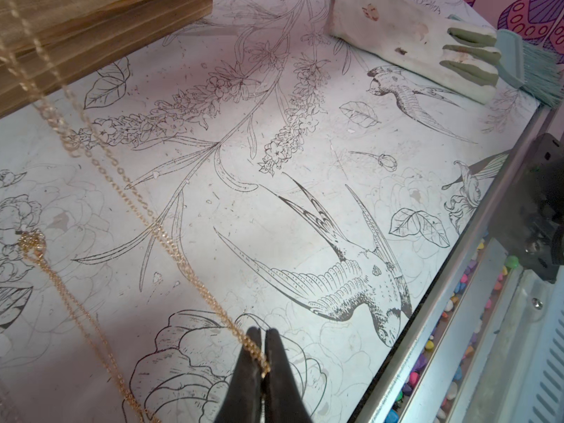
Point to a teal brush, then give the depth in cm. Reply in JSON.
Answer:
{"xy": [512, 59], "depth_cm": 38.5}

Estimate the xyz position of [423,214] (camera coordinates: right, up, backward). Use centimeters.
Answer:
(14.0, -0.3, -24.9)

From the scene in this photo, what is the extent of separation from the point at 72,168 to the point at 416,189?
0.309 metres

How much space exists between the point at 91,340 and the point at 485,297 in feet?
1.047

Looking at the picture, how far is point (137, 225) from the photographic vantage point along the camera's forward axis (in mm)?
167

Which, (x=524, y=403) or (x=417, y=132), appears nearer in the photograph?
(x=524, y=403)

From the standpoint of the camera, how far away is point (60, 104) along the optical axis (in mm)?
177

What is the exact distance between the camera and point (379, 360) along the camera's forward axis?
189 mm

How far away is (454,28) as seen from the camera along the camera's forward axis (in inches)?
14.33

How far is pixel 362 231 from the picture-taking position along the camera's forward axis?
0.222m

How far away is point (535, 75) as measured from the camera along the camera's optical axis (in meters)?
0.387

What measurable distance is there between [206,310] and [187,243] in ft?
0.153

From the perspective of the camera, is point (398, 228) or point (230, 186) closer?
point (230, 186)

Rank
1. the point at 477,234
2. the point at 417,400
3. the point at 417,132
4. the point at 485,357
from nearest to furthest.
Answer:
the point at 417,400
the point at 485,357
the point at 477,234
the point at 417,132

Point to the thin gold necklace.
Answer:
(157, 226)

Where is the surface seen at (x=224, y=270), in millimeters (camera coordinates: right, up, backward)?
(-44, -41, -175)

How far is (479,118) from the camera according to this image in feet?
1.080

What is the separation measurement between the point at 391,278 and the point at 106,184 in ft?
0.796

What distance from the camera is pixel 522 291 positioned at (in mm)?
247
